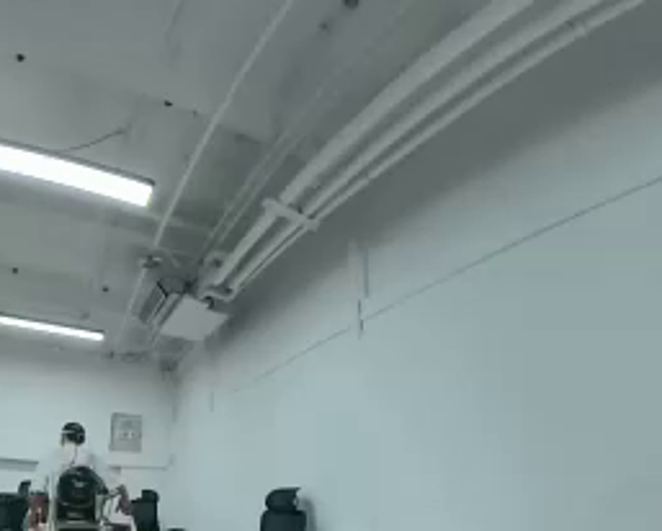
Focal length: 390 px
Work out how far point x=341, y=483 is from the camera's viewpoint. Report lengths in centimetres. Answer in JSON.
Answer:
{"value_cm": 201}
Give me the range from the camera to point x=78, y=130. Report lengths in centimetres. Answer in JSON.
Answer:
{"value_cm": 281}
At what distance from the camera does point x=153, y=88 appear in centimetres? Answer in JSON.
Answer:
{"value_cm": 260}
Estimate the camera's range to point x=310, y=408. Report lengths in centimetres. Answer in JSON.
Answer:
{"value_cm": 252}
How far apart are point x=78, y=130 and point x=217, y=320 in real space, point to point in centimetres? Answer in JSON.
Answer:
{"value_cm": 209}
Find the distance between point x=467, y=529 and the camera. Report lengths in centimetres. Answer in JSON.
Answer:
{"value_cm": 129}
